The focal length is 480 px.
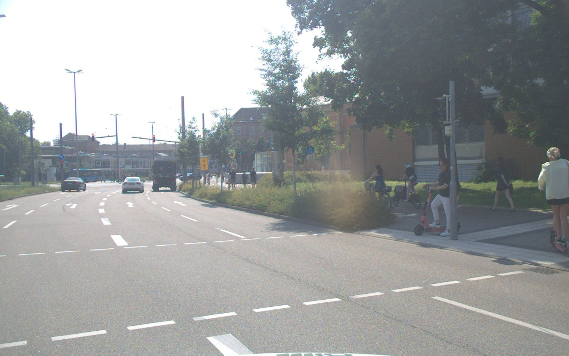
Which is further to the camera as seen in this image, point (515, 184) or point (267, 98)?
point (267, 98)

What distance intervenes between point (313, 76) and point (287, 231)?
13.7m

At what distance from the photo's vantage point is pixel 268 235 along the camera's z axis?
12.8 m

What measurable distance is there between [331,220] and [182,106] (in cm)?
4821

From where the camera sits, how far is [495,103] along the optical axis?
16.9 m

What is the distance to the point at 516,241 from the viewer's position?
1041cm

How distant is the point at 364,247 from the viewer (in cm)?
1050

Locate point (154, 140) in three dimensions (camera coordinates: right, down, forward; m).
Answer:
(-16.43, -4.02, 58.33)

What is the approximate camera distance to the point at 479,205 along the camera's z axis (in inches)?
689

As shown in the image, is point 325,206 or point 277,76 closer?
point 325,206

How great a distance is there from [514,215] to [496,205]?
161 cm

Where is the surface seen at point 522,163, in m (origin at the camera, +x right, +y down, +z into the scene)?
(15.07, -0.75, 30.88)

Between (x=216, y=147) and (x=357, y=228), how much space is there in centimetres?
1656

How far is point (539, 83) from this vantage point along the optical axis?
16384 millimetres

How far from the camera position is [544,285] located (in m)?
6.75

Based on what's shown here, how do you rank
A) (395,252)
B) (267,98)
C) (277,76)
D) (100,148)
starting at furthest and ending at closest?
1. (100,148)
2. (277,76)
3. (267,98)
4. (395,252)

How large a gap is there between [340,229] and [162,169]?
38.7m

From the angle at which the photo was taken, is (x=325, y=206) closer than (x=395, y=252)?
No

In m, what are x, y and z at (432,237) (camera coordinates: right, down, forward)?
(3.43, 1.43, 11.46)

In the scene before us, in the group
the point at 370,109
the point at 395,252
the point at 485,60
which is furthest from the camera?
the point at 370,109

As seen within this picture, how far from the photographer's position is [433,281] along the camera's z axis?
7172 millimetres

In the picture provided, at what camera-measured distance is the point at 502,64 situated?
16581 mm

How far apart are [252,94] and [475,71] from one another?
28.0ft
